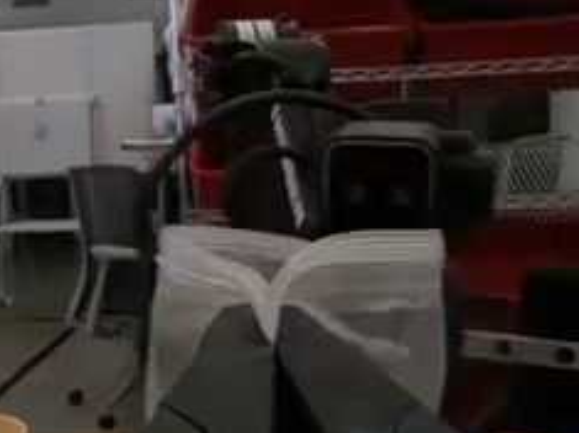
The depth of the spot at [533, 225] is 2.17 m.
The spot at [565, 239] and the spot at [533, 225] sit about 0.09 m from each other.
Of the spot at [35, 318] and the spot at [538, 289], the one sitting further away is the spot at [35, 318].
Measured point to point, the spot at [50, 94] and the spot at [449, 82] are 3.34 m apart.
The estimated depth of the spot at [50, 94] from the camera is 4.75 m.
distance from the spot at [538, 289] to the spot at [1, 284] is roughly 4.81 m
